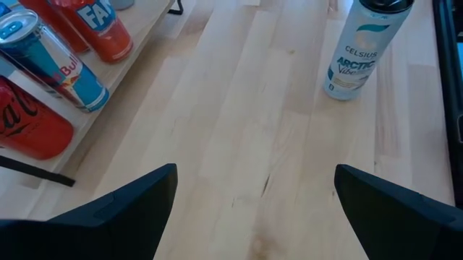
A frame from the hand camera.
Query: which way do i move the gripper sideways to get away from the silver lid at (18, 22)?
Result: Right.
Query: Relative to the silver lid at (18, 22), is the red can at (36, 131) up or down in the image?
Result: Down.
Query: Would a 9 centimetres advance of the gripper push its fingertips past the spot where they're even with the red can at (36, 131)? Yes or no?
Result: No.
Query: are my fingertips right of the red can at (36, 131)? Yes or no?
Result: Yes.
